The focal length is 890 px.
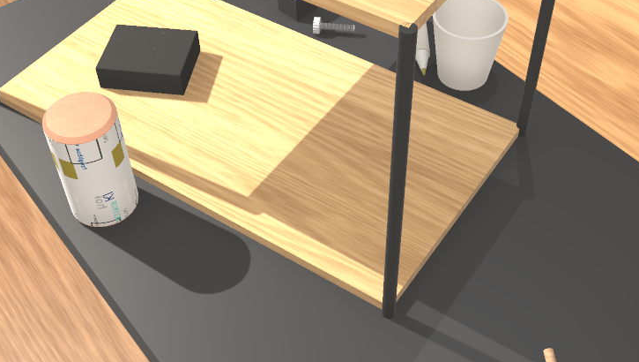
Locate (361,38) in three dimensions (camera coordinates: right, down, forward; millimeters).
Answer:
(49, -165, 1032)

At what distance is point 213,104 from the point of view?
0.95 metres

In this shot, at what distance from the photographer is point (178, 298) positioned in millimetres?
795

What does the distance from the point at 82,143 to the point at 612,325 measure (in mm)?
482

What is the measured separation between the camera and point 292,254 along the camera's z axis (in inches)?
32.04

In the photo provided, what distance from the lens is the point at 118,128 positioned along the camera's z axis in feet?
2.59

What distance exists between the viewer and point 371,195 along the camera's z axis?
0.86 m

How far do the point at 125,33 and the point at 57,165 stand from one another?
23.9cm

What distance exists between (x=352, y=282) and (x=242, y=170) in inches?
6.80

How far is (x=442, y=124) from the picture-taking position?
0.92 m

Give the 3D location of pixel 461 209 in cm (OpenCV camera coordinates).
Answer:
(13.5, 2.7, 84.8)

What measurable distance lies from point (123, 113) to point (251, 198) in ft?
0.61

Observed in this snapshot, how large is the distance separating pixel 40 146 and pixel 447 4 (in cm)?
45.6

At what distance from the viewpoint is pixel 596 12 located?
4.088 feet

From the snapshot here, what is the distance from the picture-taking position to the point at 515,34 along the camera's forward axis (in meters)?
1.41

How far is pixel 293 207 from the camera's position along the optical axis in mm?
850

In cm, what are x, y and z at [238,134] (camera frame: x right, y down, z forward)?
(-8.4, -4.8, 91.6)

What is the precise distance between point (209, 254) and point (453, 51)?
0.33 meters
